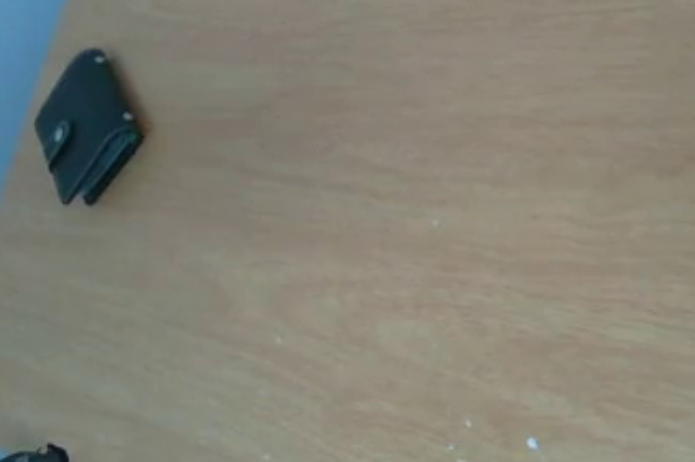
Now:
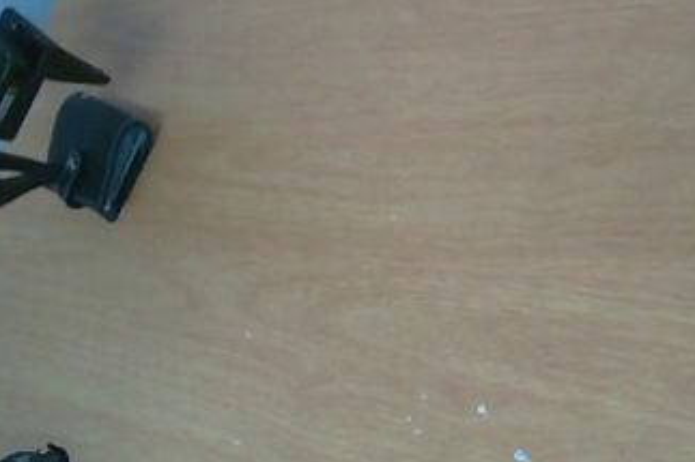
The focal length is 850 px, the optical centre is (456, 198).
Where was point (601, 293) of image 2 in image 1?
[669, 322]
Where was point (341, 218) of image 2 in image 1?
[378, 219]
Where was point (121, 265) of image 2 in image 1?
[146, 256]
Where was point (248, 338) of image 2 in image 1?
[278, 344]
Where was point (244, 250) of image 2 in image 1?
[273, 248]
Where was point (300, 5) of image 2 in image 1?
out of view
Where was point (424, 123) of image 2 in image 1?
[470, 118]
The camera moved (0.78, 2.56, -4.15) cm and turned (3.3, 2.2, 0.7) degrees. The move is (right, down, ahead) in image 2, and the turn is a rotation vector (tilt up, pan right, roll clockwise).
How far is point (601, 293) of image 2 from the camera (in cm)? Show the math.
Match in image 1: (669, 322)
Lens distortion: small
Corrected for the turn = (669, 322) rotated by (-3.3, -2.2, -0.7) degrees = (638, 369)
Disparity in y = 369 - 293 = 76 px
Pixels from centre = 369 - 198 = 171 px
Depth = (focal length × move down - pixels from centre × move ahead) / disparity = (850 × 2.56 - 171 × (-4.15)) / 76 = (2176 - (-709.65)) / 76 = 2885.65 / 76 = 38.0 cm
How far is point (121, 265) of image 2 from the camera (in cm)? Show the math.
Match in image 1: (146, 256)
Lens distortion: small
Corrected for the turn = (146, 256) rotated by (-3.3, -2.2, -0.7) degrees = (108, 311)
Disparity in y = 311 - 265 = 46 px
Pixels from centre = 311 - 198 = 113 px
Depth = (focal length × move down - pixels from centre × move ahead) / disparity = (850 × 2.56 - 113 × (-4.15)) / 46 = (2176 - (-468.95)) / 46 = 2644.95 / 46 = 57.5 cm
